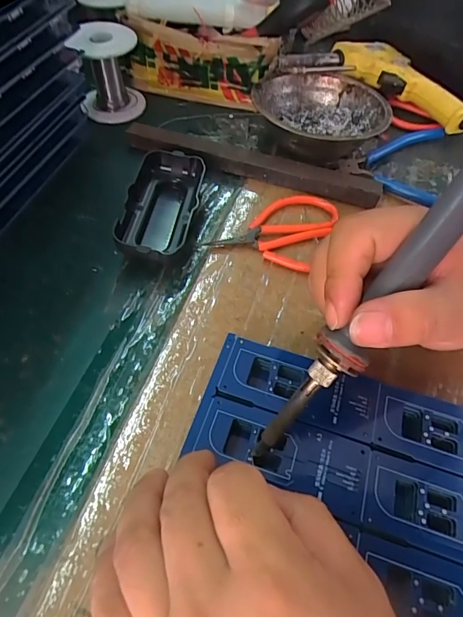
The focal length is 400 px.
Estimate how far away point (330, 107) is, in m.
0.374
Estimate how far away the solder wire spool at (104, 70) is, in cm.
40.0
